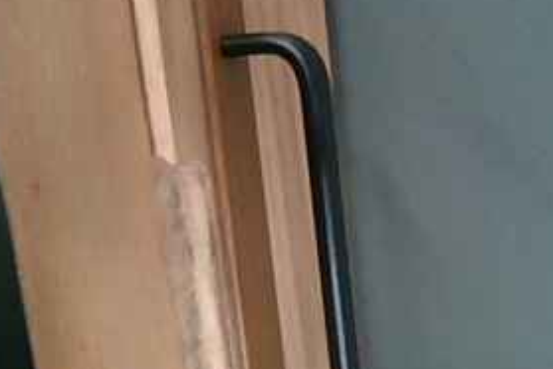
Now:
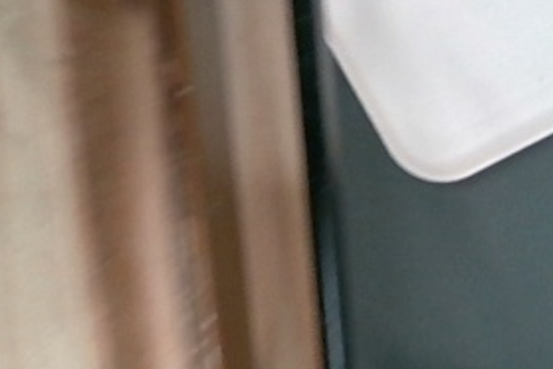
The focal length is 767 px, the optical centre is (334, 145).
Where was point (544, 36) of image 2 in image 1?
out of view
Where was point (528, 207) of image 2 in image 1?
out of view
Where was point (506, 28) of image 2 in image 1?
out of view
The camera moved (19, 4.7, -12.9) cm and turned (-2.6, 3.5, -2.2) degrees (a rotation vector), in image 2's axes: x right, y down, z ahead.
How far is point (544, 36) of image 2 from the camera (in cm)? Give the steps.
In image 1: out of view, so can't triangulate
Depth ≈ 42.2 cm
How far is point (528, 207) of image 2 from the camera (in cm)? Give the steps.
In image 1: out of view, so can't triangulate
Depth ≈ 44.4 cm
